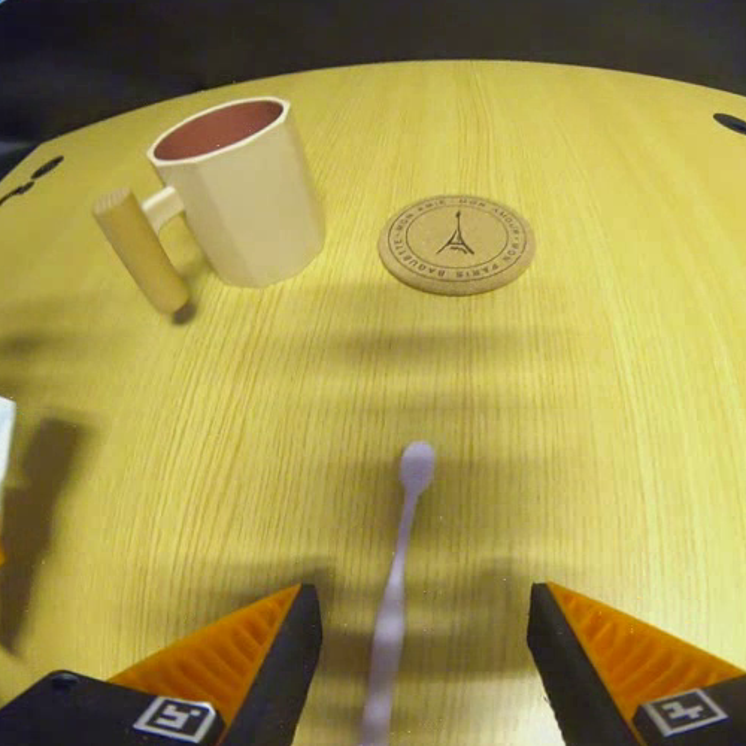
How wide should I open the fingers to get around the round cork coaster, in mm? The round cork coaster: about 89 millimeters.
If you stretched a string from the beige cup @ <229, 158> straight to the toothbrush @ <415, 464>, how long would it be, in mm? 178 millimeters or so.
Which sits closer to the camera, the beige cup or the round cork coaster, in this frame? The beige cup, by the look of it.
